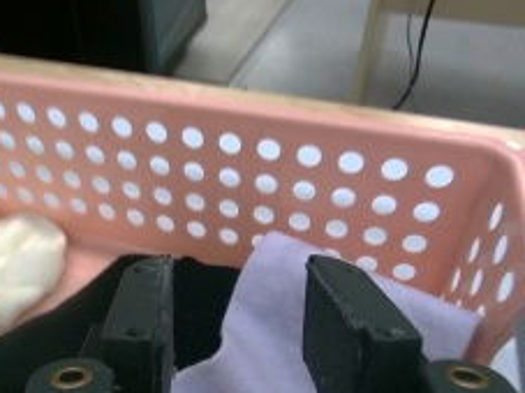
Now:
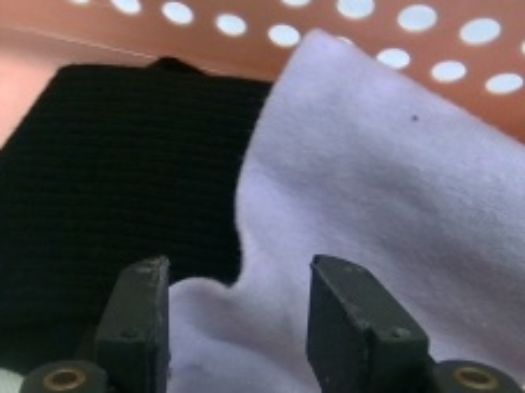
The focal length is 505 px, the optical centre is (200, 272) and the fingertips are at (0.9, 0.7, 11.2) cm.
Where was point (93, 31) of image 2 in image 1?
[142, 242]
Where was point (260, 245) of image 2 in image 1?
[236, 348]
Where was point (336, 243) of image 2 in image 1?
[290, 354]
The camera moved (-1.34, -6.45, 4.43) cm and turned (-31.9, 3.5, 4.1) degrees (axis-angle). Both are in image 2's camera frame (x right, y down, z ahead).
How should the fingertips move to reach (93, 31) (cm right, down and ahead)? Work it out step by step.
In image 1: (142, 242)
Lens distortion: small
Without the rotation = (142, 242) rotated by (31.9, -3.5, -4.1) degrees = (79, -80)
Shift in y = -80 − 31 = -111 px
Pixels from centre = -80 − 272 = -352 px
Depth = (focal length × move down − pixels from centre × move ahead) ÷ shift = (505 × (-6.45) − (-352) × 4.43) ÷ (-111) = (-3257.25 − (-1559.36)) ÷ (-111) = -1697.89 ÷ (-111) = 15.3 cm
Right of the camera = (x − centre x) × depth ÷ focal length = (93 − 200) × 15.3 ÷ 505 = -3.2 cm
Down from the camera = (y − centre y) × depth ÷ focal length = (31 − 272) × 15.3 ÷ 505 = -7.3 cm
From the fingertips = (right, down, depth) − fingertips = (-3.2, -7.3, 15.3) − (0.9, 0.7, 11.2) = (-4.1, -8.0, 4.1) cm
Is that point where the fingertips would close? no
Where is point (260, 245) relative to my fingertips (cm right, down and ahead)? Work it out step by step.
In image 1: (236, 348)
Lens distortion: small
Without the rotation = (236, 348) rotated by (31.9, -3.5, -4.1) degrees = (201, 52)
Shift in y = 52 − 245 = -193 px
Pixels from centre = 52 − 272 = -220 px
Depth = (focal length × move down − pixels from centre × move ahead) ÷ shift = (505 × (-6.45) − (-220) × 4.43) ÷ (-193) = (-3257.25 − (-974.6)) ÷ (-193) = -2282.65 ÷ (-193) = 11.8 cm
Right of the camera = (x − centre x) × depth ÷ focal length = (260 − 200) × 11.8 ÷ 505 = 1.4 cm
Down from the camera = (y − centre y) × depth ÷ focal length = (245 − 272) × 11.8 ÷ 505 = -0.6 cm
From the fingertips = (right, down, depth) − fingertips = (1.4, -0.6, 11.8) − (0.9, 0.7, 11.2) = (0.5, -1.3, 0.6) cm
Is that point where the fingertips would close? maybe
